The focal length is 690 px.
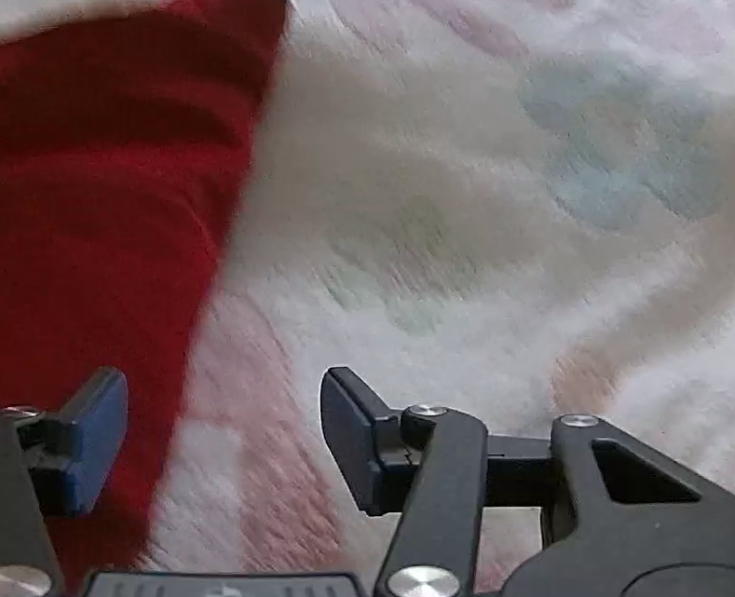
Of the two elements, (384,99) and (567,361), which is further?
(384,99)

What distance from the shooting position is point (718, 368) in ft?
0.913

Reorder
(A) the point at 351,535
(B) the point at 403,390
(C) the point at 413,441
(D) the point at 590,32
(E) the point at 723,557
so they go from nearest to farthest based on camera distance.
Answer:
(E) the point at 723,557
(C) the point at 413,441
(A) the point at 351,535
(B) the point at 403,390
(D) the point at 590,32

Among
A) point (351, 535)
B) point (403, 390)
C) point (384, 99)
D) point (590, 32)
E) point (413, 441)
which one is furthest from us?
point (590, 32)

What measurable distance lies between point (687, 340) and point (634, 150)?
0.135 m

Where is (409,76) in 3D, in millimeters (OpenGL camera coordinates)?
(26, 122, -372)

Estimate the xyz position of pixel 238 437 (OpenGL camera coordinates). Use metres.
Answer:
(-0.042, -0.047, -0.227)

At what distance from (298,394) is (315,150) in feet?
0.440

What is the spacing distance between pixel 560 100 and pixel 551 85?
16mm

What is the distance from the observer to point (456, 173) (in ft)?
1.077

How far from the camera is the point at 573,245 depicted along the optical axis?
31.2 cm

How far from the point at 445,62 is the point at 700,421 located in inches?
9.73

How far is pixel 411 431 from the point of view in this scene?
10.3 centimetres

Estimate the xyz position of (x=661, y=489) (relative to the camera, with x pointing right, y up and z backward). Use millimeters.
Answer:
(40, -25, -83)

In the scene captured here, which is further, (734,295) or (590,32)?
(590,32)

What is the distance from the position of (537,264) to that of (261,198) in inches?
4.98

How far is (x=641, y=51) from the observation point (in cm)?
45.8

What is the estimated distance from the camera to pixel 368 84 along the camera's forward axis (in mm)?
361

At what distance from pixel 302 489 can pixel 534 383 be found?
98mm

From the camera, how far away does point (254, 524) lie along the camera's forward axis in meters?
0.210

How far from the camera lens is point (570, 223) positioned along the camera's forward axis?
320mm

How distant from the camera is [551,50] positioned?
16.77 inches

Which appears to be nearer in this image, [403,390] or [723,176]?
[403,390]
